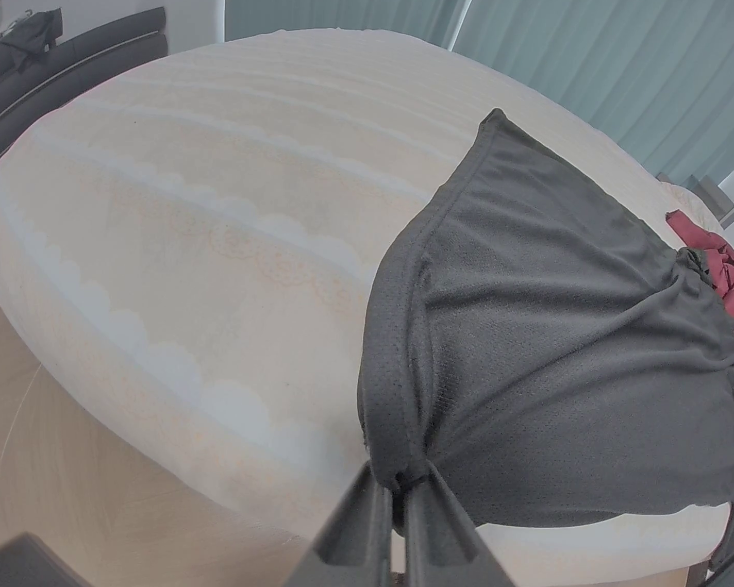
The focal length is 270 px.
What is the depth value of the spot at [276, 96]? Tell me briefly. Roughly 232 millimetres.
So is the spot at [230, 444] further from the camera than 200 millimetres, would you say? True or false? false
Say whether the spot at [374, 83] sits closer to the lens than the spot at [540, 403] does. True or false? false
quick check: the spot at [626, 247] or the spot at [344, 89] closer to cam? Tell me briefly. That would be the spot at [626, 247].
